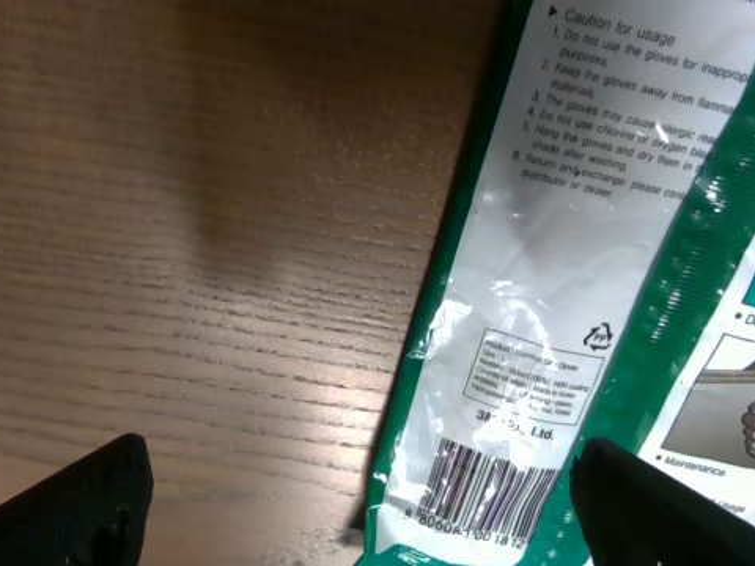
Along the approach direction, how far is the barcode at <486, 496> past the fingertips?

~38 millimeters

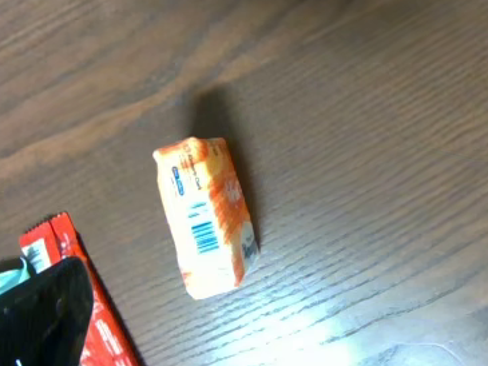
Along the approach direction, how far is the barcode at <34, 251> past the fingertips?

~136 millimeters

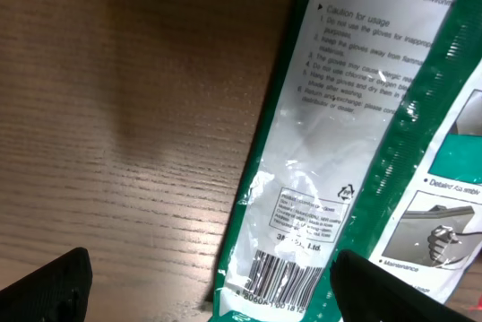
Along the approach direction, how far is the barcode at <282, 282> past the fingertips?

~38 millimeters

